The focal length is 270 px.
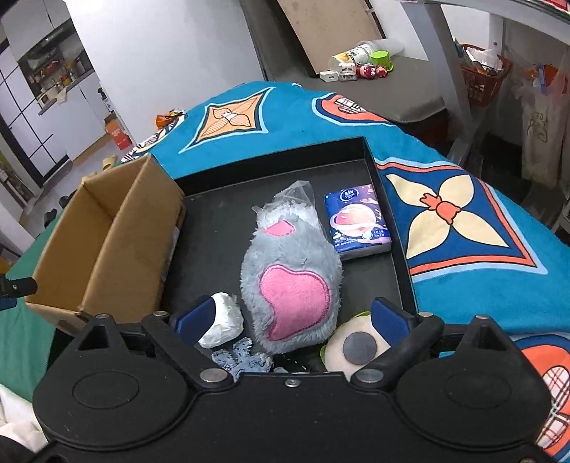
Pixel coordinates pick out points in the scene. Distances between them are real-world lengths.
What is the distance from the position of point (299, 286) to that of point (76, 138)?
2904 mm

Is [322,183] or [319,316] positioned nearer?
[319,316]

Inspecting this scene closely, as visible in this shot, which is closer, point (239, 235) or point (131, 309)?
point (131, 309)

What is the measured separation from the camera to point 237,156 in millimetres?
403

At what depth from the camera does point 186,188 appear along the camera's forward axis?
35.0cm

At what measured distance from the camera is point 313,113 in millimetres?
417

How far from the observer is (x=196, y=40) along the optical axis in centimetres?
114.1

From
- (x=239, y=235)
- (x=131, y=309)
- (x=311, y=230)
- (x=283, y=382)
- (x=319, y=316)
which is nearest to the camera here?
(x=283, y=382)

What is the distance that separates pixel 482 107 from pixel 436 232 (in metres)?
0.394

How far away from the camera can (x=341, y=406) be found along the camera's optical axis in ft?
0.153

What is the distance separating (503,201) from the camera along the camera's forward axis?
22.9 cm

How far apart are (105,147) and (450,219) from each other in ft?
8.867

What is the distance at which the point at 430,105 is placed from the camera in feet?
1.404

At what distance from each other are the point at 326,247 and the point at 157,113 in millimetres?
1532

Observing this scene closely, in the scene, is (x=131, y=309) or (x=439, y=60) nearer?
(x=131, y=309)

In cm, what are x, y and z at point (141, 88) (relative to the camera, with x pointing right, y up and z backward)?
(-83.6, 80.9, -113.9)

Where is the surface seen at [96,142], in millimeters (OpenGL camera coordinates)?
(-1961, 911, -2014)

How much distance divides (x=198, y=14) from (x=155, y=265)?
153.6 cm

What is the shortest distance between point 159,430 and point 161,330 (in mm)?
44

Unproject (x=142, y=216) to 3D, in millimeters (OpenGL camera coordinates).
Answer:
(-155, 18, -243)

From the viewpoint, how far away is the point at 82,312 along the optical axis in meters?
0.152

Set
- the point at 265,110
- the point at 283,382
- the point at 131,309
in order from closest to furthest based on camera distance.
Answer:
the point at 283,382 < the point at 131,309 < the point at 265,110

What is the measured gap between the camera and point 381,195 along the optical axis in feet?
0.803
